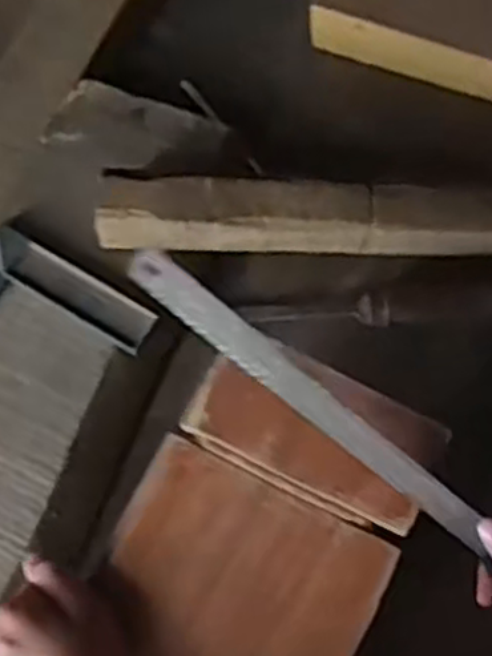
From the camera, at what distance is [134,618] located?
0.44m

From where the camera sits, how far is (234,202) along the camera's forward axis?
0.54 m

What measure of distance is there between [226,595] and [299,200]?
236mm

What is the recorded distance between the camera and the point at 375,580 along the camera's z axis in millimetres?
427

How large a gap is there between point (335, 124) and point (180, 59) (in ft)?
0.38

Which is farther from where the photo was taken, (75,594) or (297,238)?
(297,238)

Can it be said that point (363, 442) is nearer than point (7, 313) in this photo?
Yes

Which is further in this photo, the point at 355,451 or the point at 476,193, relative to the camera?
the point at 476,193

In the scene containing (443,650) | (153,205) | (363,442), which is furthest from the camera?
(153,205)

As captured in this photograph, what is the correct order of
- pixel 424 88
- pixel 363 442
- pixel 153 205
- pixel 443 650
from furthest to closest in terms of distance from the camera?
pixel 424 88, pixel 153 205, pixel 443 650, pixel 363 442

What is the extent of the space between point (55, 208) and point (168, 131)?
0.288ft

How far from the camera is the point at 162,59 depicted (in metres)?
0.65

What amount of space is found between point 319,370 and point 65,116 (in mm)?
266

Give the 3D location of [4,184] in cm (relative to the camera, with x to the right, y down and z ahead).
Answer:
(-14.9, -8.8, 59.7)

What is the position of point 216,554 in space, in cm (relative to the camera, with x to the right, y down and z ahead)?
(-1.5, 11.1, 44.0)

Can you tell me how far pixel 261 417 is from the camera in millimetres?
456

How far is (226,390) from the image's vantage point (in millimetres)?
464

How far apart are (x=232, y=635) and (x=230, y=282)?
24.4cm

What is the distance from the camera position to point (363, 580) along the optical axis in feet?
1.41

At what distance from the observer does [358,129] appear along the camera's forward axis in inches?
25.06

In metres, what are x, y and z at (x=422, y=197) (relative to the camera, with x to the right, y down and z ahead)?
(0.105, -0.077, 0.546)

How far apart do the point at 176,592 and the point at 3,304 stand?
21.9cm

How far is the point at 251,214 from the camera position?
21.09 inches
